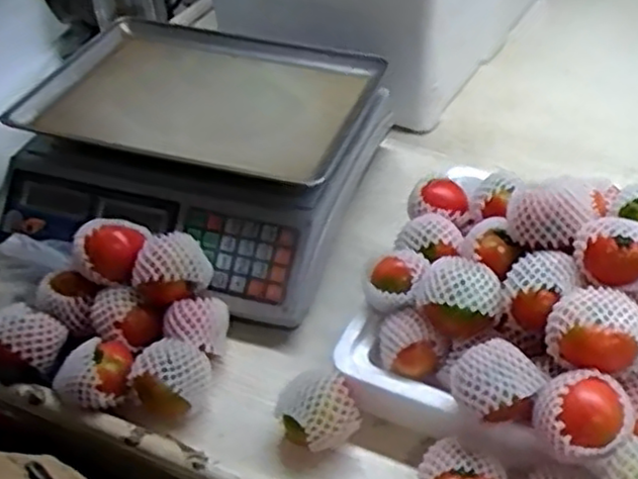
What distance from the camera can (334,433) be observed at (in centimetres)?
56.8

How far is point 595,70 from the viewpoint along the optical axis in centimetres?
101.9

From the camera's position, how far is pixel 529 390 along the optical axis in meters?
0.51

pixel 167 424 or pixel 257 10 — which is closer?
pixel 167 424

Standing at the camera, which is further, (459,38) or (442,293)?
(459,38)

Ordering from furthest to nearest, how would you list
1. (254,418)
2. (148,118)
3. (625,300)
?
(148,118) → (254,418) → (625,300)

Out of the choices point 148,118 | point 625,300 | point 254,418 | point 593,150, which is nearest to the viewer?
point 625,300

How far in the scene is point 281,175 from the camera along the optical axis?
0.71 metres

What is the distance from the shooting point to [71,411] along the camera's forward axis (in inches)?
24.62

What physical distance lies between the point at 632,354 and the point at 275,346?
32.8 cm

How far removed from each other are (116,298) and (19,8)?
0.44 m

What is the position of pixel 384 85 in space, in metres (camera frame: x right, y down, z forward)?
(0.074, -0.172, 0.815)

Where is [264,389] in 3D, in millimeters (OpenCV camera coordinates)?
(-48, 132, 640)

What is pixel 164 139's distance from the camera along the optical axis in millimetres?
786

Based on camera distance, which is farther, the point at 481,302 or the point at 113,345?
the point at 113,345

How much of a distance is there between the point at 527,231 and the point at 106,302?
373mm

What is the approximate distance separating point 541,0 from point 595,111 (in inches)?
12.77

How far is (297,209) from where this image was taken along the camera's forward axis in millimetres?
677

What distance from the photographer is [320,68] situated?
0.86 m

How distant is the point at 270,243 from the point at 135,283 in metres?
0.12

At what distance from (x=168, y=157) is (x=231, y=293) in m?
0.15

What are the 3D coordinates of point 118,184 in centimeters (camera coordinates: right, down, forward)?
(-19.7, -5.4, 74.6)

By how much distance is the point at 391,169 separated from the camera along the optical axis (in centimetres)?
88.1
